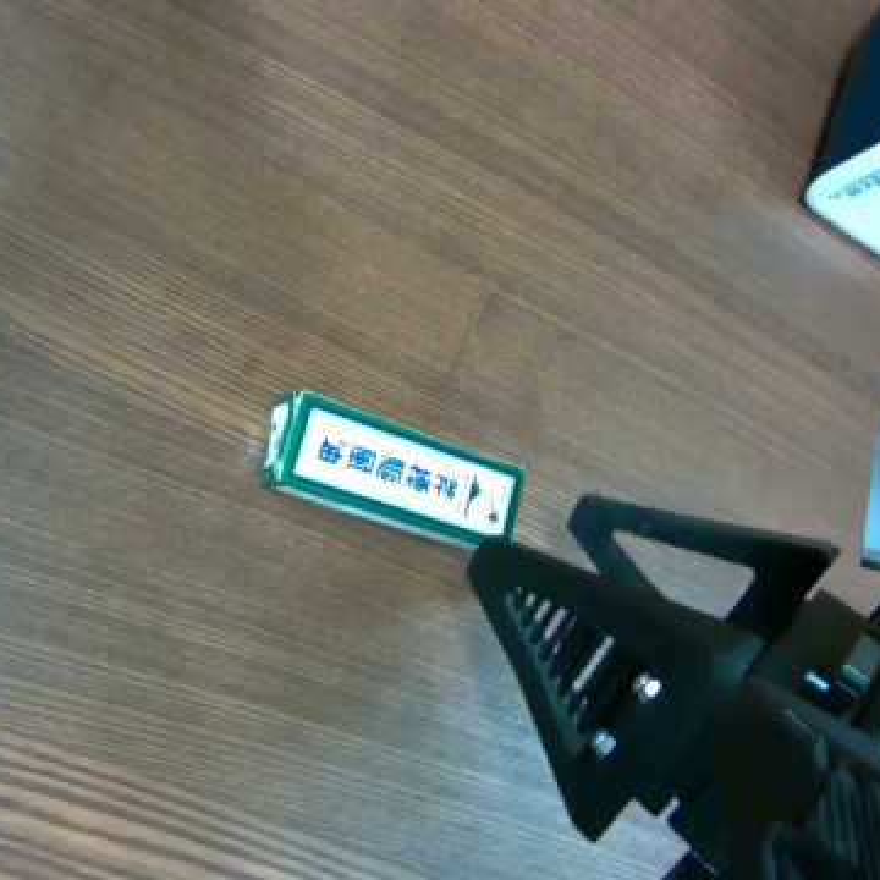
A grasp on the white printed label at (x=358, y=460) requires a jaw opening of about 2.4 centimetres.
The z-distance from the camera to the white printed label at (x=358, y=460) is 27.2 centimetres.
